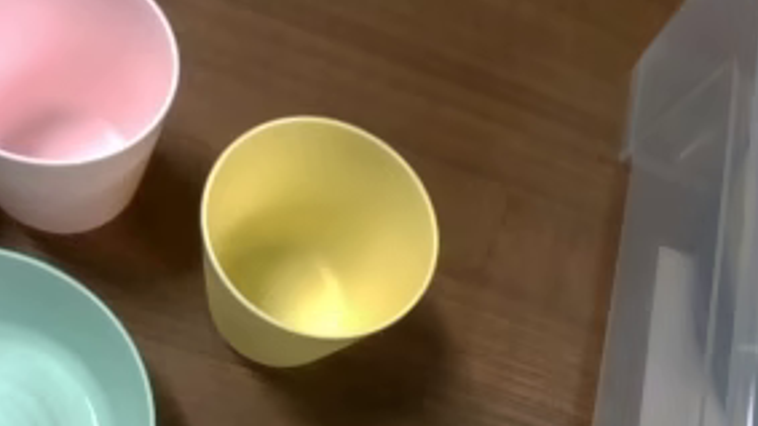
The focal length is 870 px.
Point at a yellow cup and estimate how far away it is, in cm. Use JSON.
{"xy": [320, 215], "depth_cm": 33.6}
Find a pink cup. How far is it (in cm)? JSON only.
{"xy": [44, 52], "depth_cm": 31.0}
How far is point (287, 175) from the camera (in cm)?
31.0
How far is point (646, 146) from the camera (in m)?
0.407
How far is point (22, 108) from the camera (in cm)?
33.2
